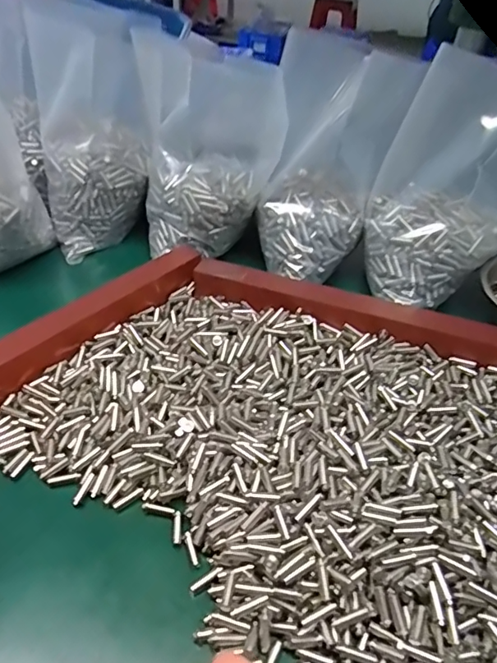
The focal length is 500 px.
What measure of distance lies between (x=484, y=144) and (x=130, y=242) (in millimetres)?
375

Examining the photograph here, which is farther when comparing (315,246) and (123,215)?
(123,215)

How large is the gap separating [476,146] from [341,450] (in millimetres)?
277

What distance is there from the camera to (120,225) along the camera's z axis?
558mm

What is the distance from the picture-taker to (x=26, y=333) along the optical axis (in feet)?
1.270

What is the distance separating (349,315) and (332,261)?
78mm

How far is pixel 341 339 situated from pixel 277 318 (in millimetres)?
59

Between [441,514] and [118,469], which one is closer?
[441,514]

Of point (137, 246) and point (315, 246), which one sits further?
point (137, 246)

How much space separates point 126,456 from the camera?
0.340 meters

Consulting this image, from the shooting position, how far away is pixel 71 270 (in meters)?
0.545

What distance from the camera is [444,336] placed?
1.397 ft

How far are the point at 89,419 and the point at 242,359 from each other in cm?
12.8

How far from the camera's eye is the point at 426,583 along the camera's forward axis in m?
0.274

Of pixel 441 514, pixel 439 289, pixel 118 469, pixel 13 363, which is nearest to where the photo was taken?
pixel 441 514

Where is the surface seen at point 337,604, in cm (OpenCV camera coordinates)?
(4.9, 14.9, 27.6)

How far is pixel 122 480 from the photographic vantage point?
331 millimetres

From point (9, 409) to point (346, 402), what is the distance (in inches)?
9.84

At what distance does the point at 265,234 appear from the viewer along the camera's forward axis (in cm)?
50.7

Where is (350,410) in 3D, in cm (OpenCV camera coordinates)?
(7.5, 5.8, 37.2)

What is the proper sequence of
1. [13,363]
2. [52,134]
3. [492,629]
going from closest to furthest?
[492,629] → [13,363] → [52,134]

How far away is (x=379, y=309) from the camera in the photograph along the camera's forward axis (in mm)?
468

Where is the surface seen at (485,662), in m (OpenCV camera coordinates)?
(0.118, 0.166, 0.253)
